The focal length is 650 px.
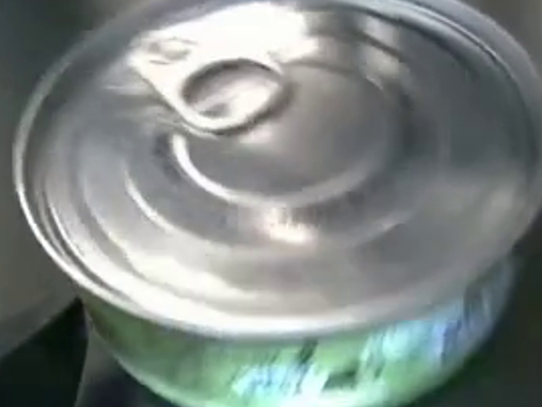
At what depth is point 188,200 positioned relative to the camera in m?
0.099

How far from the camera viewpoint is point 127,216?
0.098 metres

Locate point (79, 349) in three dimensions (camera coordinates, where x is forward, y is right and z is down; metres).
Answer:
(0.104, -0.031, 0.023)

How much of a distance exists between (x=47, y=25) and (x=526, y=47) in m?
0.125

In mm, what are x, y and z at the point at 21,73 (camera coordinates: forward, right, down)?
(165, -63, -33)

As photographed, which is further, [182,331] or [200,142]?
[200,142]

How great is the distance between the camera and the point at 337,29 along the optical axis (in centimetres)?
11.7

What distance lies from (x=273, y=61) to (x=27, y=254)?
2.39 inches

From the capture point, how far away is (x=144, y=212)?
0.098 m

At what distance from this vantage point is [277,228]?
3.72 inches

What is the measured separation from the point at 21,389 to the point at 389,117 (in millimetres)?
67

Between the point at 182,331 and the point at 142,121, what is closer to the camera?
the point at 182,331

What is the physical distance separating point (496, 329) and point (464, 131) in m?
0.034

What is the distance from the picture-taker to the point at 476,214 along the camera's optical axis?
0.092 meters

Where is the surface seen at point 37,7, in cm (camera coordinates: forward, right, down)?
(18.5, -6.6, -5.6)

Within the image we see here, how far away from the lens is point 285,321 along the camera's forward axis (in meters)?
0.086

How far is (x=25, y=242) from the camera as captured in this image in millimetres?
129

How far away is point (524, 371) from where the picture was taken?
10.3 centimetres
